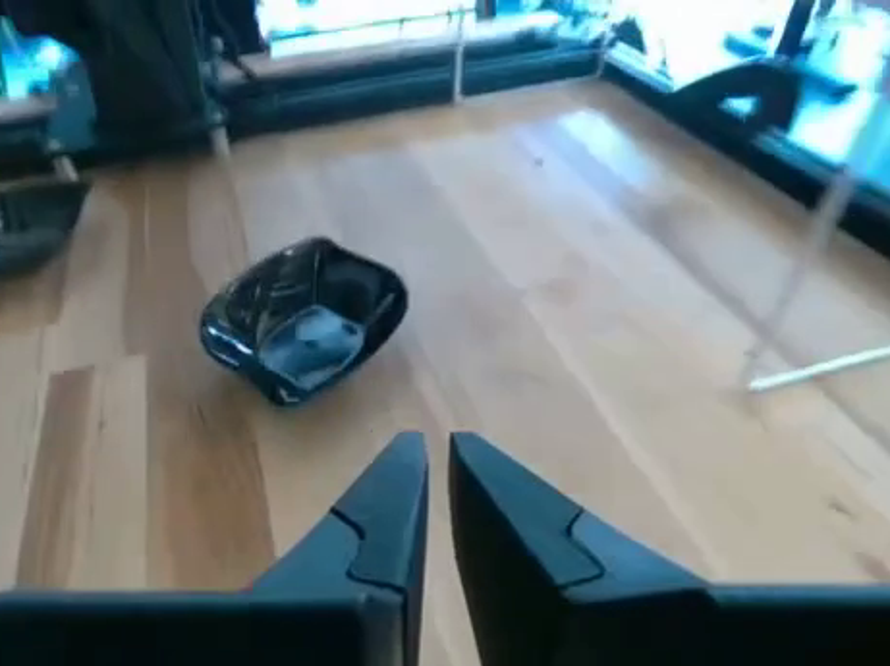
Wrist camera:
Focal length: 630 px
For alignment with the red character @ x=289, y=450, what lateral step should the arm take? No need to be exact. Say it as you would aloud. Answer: Not found
Find the wavy black plate and give the pixel. Answer: x=305, y=317
